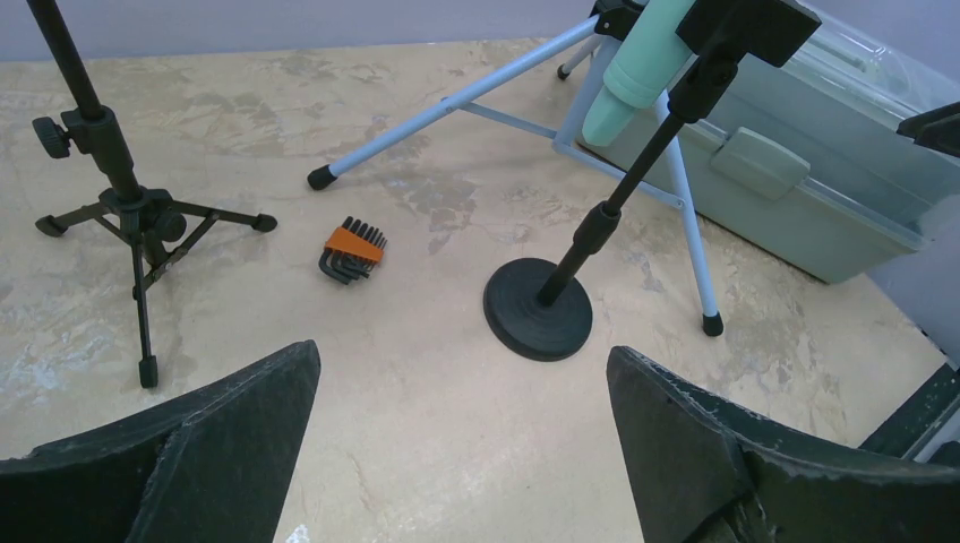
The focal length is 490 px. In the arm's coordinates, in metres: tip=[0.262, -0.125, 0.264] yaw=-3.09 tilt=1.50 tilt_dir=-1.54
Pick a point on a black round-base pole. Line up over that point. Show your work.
Black round-base pole: at (541, 330)
Going straight down, the gripper lands at: (379, 520)
Error right in the image ~ 0.124 m
Error up in the image ~ 0.163 m
Image right, in the arm's axes = (cos(yaw), sin(yaw)) = (cos(-3.09), sin(-3.09)) = (-0.999, -0.052)
Image up, in the arm's axes = (-sin(yaw), cos(yaw)) = (0.052, -0.999)
Move = error right * image right + error up * image up = 0.124 * (-0.999, -0.052) + 0.163 * (0.052, -0.999) = (-0.115, -0.169) m
Target = tip + move = (0.262, -0.125) + (-0.115, -0.169) = (0.147, -0.294) m
Distance to move = sqrt((-0.115)**2 + (-0.169)**2) = 0.204 m
Lined up before moving (within 0.02 m)? 0.204 >= 0.02, so no
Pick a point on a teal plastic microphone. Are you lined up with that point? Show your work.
Teal plastic microphone: at (654, 53)
Going straight down, the gripper lands at: (379, 520)
Error right in the image ~ 0.083 m
Error up in the image ~ 0.159 m
Image right, in the arm's axes = (cos(yaw), sin(yaw)) = (cos(-3.09), sin(-3.09)) = (-0.999, -0.052)
Image up, in the arm's axes = (-sin(yaw), cos(yaw)) = (0.052, -0.999)
Move = error right * image right + error up * image up = 0.083 * (-0.999, -0.052) + 0.159 * (0.052, -0.999) = (-0.075, -0.163) m
Target = tip + move = (0.262, -0.125) + (-0.075, -0.163) = (0.187, -0.288) m
Distance to move = sqrt((-0.075)**2 + (-0.163)**2) = 0.179 m
Lined up (within 0.02 m)? 0.179 >= 0.02, so no
